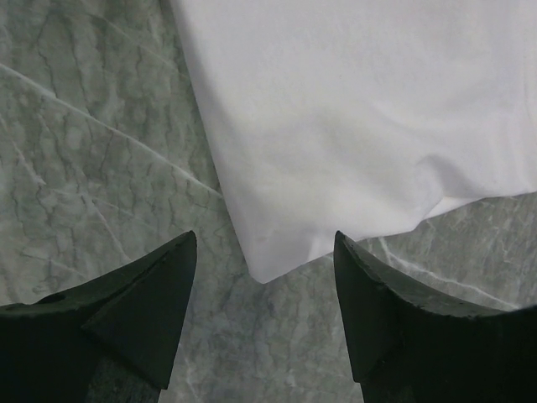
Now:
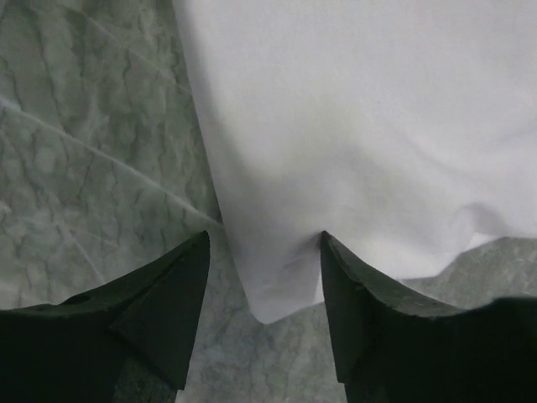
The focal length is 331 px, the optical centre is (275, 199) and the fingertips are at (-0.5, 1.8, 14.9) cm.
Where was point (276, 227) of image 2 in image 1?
[267, 193]
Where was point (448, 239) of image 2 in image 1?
[416, 194]
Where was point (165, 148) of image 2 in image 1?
[171, 126]
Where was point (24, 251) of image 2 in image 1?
[54, 220]
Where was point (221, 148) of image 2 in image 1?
[217, 123]
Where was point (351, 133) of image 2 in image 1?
[322, 103]
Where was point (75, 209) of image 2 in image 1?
[97, 181]
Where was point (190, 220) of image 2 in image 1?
[193, 190]
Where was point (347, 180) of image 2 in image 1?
[324, 145]
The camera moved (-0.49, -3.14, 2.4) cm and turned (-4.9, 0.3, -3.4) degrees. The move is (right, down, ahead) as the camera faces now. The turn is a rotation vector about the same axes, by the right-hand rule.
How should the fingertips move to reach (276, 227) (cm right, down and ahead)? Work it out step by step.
Match in image 1: (267, 193)
Lens distortion: small
Without the rotation = (267, 193) rotated by (4.9, -0.3, 3.4) degrees = (266, 164)
Parallax in y = 164 − 227 = -63 px
Pixels from centre = 164 − 199 = -35 px
Depth = (focal length × move down − pixels from centre × move ahead) / parallax = (331 × (-3.14) − (-35) × 2.4) / (-63) = (-1039.34 − (-84)) / (-63) = -955.34 / (-63) = 15.2 cm
Right of the camera = (x − centre x) × depth / focal length = (276 − 275) × 15.2 / 331 = 0.0 cm
Down from the camera = (y − centre y) × depth / focal length = (227 − 199) × 15.2 / 331 = 1.3 cm
From the fingertips = (right, down, depth) − fingertips = (0.0, 1.3, 15.2) − (-0.5, 1.8, 14.9) = (0.5, -0.5, 0.3) cm
If I closed now, would that point be between the fingertips? maybe
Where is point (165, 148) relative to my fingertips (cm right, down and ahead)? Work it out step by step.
Match in image 1: (171, 126)
Lens distortion: small
Without the rotation = (171, 126) rotated by (4.9, -0.3, 3.4) degrees = (172, 89)
Parallax in y = 89 − 148 = -59 px
Pixels from centre = 89 − 199 = -110 px
Depth = (focal length × move down − pixels from centre × move ahead) / parallax = (331 × (-3.14) − (-110) × 2.4) / (-59) = (-1039.34 − (-264)) / (-59) = -775.34 / (-59) = 13.1 cm
Right of the camera = (x − centre x) × depth / focal length = (165 − 275) × 13.1 / 331 = -4.4 cm
Down from the camera = (y − centre y) × depth / focal length = (148 − 199) × 13.1 / 331 = -2.0 cm
From the fingertips = (right, down, depth) − fingertips = (-4.4, -2.0, 13.1) − (-0.5, 1.8, 14.9) = (-3.9, -3.8, -1.8) cm
If I closed now, would that point be between the fingertips? no
